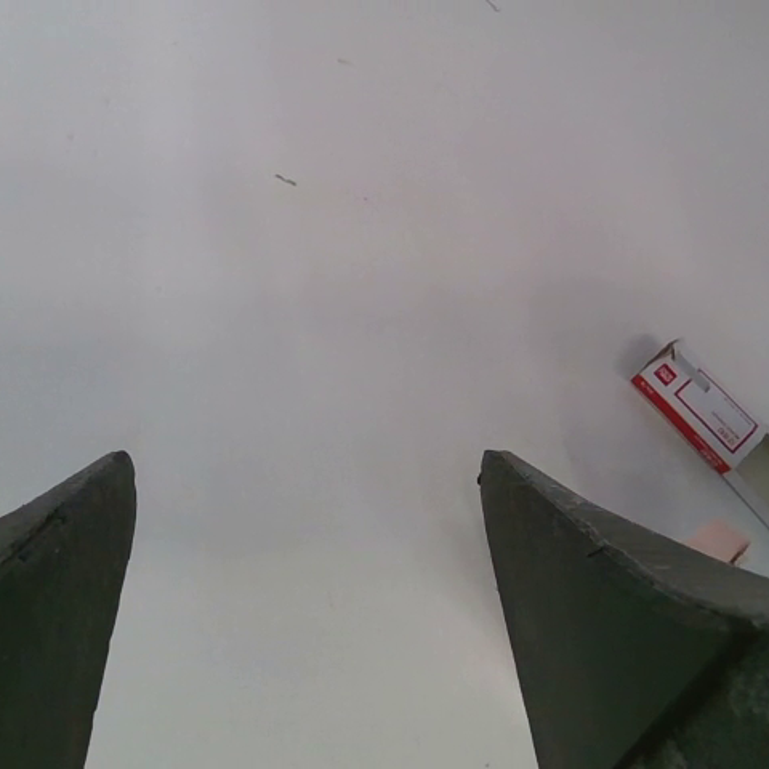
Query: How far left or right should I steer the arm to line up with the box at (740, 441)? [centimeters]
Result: 22.4cm right, approximately.
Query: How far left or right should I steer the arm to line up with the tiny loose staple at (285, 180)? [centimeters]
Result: 1.4cm left, approximately.
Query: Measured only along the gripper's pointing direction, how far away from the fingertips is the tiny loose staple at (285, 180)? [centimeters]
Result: 25.0cm ahead.
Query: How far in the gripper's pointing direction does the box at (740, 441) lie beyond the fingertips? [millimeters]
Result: 125mm ahead.
